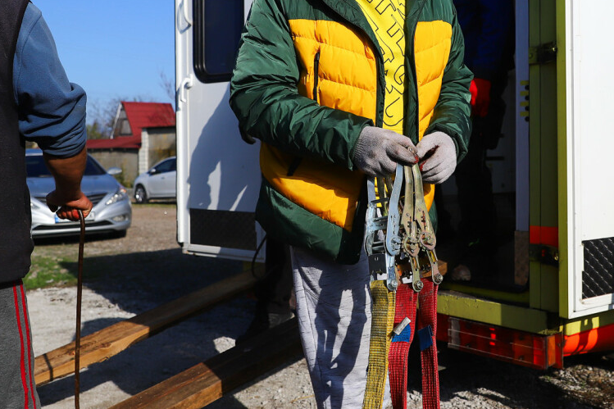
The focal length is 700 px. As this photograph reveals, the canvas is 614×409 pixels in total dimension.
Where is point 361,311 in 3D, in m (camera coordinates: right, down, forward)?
(0.17, 0.32, 2.14)

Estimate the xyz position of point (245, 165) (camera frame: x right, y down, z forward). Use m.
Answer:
(-0.33, -0.22, 3.96)

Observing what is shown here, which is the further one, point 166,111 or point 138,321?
point 166,111

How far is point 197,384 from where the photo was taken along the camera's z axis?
283 cm

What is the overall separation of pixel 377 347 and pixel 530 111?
4.34 feet

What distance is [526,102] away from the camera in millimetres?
2767

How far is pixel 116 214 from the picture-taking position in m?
11.4

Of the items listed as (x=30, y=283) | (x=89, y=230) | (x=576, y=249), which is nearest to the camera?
(x=576, y=249)

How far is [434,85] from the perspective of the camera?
221 cm

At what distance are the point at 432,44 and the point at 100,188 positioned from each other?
10010 millimetres

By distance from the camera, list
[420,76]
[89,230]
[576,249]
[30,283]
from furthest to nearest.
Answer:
[89,230] → [30,283] → [576,249] → [420,76]

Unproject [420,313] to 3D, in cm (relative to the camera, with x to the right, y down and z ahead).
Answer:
(34, 32, 208)

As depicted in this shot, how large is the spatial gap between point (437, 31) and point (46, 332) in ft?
14.8

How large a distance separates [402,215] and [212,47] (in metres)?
2.65

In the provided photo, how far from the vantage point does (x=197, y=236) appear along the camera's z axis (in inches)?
168

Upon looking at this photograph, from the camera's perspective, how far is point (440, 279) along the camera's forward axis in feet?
6.48

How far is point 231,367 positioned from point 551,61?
177 cm

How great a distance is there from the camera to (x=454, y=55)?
230 cm

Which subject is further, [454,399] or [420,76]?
[454,399]

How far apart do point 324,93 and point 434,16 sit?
45 centimetres

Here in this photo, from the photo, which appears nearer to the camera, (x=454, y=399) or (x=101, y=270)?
(x=454, y=399)

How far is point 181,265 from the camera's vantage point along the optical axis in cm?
876

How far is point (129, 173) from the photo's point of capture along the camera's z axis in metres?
41.5
